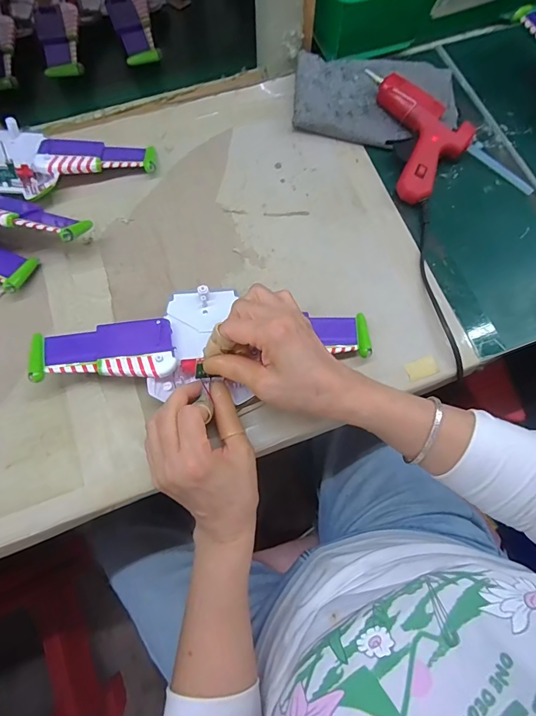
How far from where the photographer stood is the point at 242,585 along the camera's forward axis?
0.32 m

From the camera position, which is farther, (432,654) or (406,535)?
(406,535)

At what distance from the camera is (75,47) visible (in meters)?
0.50

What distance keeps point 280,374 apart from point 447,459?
148 mm

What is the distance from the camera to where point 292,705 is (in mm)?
211

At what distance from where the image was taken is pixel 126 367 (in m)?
0.35

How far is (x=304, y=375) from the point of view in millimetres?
305

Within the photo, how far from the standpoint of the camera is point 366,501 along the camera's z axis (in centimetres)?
48.7

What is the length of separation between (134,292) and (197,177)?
0.15 metres

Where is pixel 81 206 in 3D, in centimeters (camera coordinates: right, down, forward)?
(-20.2, -16.3, 44.2)

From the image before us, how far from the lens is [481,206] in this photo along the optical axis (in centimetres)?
45.0

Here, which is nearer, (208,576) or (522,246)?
(208,576)

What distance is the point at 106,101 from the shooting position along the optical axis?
55.7 centimetres

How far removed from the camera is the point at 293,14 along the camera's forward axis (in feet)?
1.45

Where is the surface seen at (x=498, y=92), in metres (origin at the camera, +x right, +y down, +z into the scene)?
(0.282, -0.325, 0.500)

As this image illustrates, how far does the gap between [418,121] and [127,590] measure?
65.7 centimetres

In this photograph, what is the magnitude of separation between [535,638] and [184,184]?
1.534ft

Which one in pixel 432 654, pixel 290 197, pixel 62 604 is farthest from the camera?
pixel 62 604

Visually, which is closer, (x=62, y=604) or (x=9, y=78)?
(x=9, y=78)

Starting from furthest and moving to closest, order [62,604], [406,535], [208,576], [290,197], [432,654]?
[62,604]
[290,197]
[406,535]
[208,576]
[432,654]

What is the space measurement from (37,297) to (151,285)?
4.46 inches

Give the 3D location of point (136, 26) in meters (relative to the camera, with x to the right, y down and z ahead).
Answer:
(-0.163, -0.413, 0.509)

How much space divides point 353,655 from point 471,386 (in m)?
0.54
